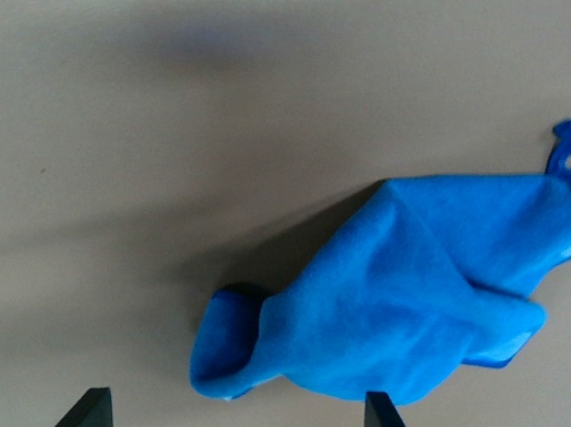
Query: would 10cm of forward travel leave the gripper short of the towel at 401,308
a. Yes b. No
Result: b
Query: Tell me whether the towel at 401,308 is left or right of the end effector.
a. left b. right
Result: b
